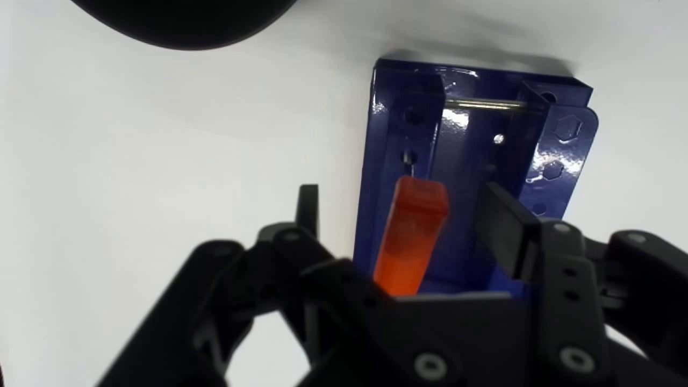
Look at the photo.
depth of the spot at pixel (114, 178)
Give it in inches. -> 14.1
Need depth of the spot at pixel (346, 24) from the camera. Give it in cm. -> 27.9
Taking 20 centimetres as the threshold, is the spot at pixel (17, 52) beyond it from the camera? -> Yes
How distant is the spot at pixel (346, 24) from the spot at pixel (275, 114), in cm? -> 8.7
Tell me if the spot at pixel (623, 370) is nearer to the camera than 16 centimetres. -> Yes
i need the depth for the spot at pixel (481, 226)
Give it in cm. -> 16.1
